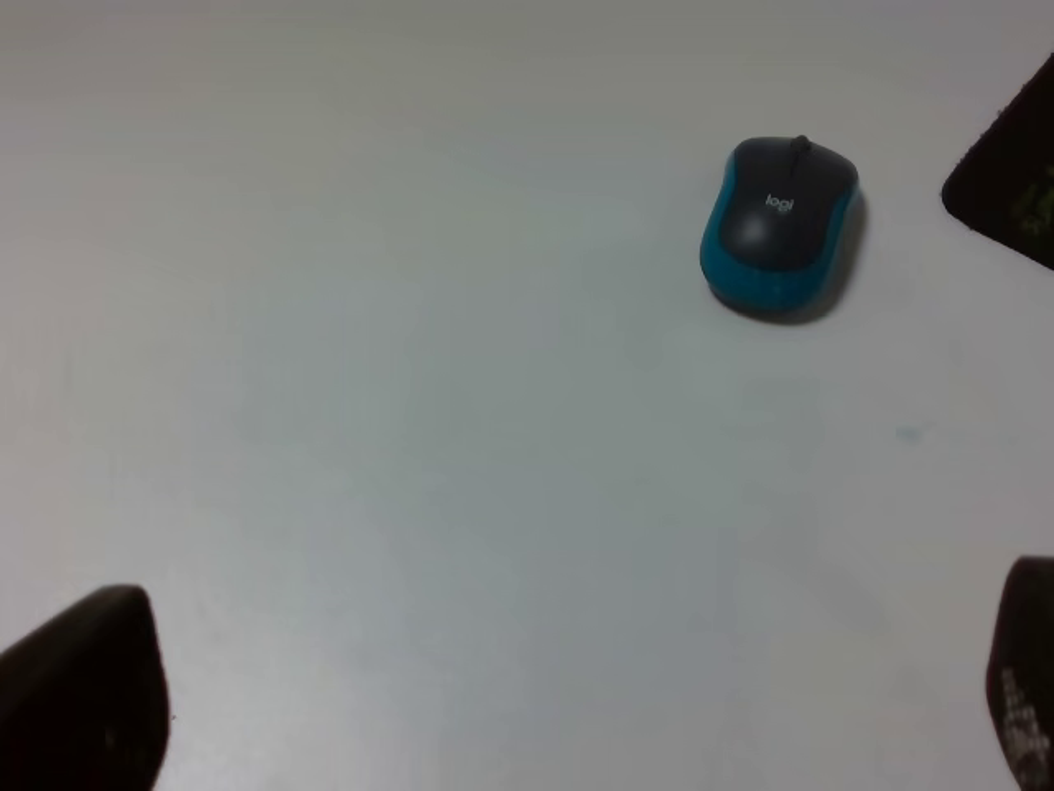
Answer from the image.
Q: How wide does the hand have to open to take the mouse? A rough figure will do.
A: roughly 5 centimetres
Q: How long is the mouse in reality? A rough figure will do.
A: roughly 8 centimetres
